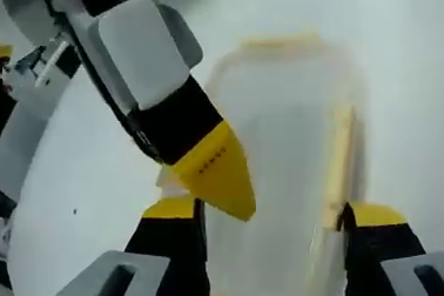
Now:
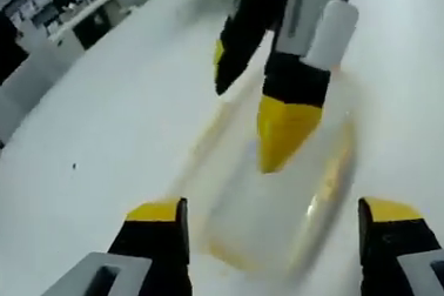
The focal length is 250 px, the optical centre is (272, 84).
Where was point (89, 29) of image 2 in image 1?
[71, 58]
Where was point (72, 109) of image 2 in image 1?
[64, 150]
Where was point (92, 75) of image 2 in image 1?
[75, 109]
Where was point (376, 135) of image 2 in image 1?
[379, 113]
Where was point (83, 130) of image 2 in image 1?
[77, 170]
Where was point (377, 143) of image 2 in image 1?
[383, 123]
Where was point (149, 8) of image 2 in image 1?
hidden
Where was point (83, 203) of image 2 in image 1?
[93, 249]
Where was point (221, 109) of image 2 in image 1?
hidden
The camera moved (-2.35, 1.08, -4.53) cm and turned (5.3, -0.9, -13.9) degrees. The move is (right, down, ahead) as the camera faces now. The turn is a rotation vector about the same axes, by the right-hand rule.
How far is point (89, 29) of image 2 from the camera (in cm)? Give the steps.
In image 1: (71, 58)
Lens distortion: too large to triangulate
Estimated depth ≈ 238.4 cm
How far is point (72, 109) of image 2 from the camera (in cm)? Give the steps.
In image 1: (64, 150)
Lens distortion: too large to triangulate
Estimated depth ≈ 47.0 cm
